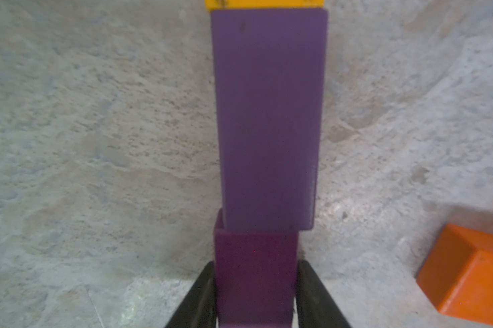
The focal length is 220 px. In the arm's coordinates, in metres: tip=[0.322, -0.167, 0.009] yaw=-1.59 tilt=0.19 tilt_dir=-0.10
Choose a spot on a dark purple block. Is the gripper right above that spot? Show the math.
Dark purple block: pixel (256, 253)
Where the gripper would land: (258, 268)
Gap right in the image: about -0.001 m
Gap up in the image: about 0.020 m
Image right, in the arm's axes = (cos(yaw), sin(yaw)) = (cos(-1.59), sin(-1.59)) = (-0.019, -1.000)
Image up, in the arm's axes = (-sin(yaw), cos(yaw)) = (1.000, -0.019)
Move = gap right * image right + gap up * image up = -0.001 * (-0.019, -1.000) + 0.020 * (1.000, -0.019) = (0.020, 0.001) m
Goal = tip + move = (0.322, -0.167) + (0.020, 0.001) = (0.342, -0.166) m
Length of the move = sqrt(0.020^2 + 0.001^2) = 0.02002 m
Lined up (within 0.02 m)? 0.02002 >= 0.02, so no
